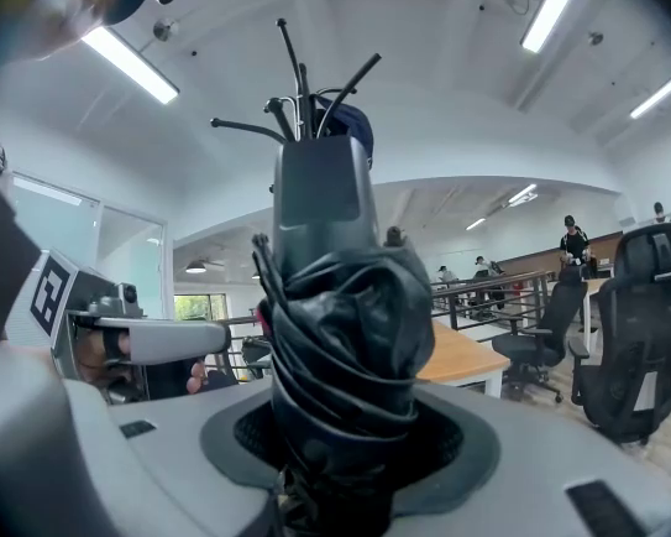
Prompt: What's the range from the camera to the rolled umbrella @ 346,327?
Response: 59 millimeters.

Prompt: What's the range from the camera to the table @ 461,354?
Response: 688 millimeters.

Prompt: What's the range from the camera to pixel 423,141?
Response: 1758 millimeters.

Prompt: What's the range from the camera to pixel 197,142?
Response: 2106 millimeters.

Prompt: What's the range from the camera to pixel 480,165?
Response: 1646 millimeters.

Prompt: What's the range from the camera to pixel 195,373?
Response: 130 millimeters.

